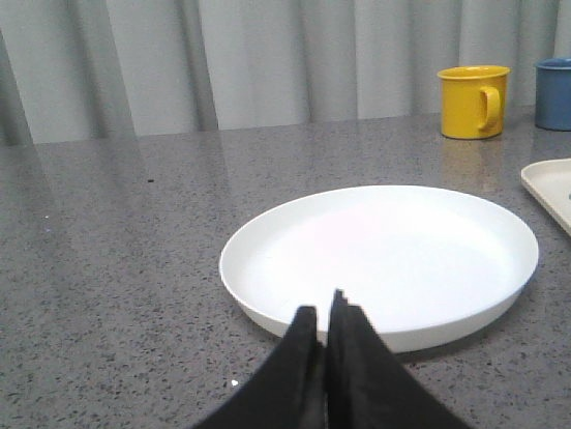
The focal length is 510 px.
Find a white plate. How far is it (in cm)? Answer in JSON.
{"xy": [432, 261], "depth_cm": 31.3}
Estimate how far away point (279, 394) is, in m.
0.076
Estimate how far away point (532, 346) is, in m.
0.233
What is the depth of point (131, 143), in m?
0.676
